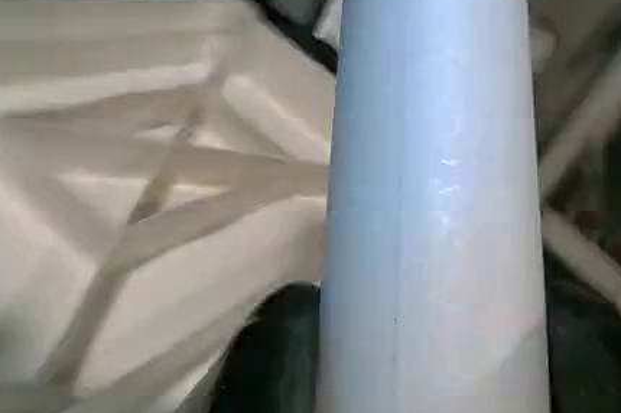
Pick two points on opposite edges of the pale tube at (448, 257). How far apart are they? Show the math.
True span ≈ 3.5 cm
Endpoints: (328, 257), (540, 257)
Apparent span = 540 − 328 = 212 px
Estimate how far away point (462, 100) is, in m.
0.097
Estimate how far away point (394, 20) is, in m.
0.102
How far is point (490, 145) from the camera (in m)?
0.095
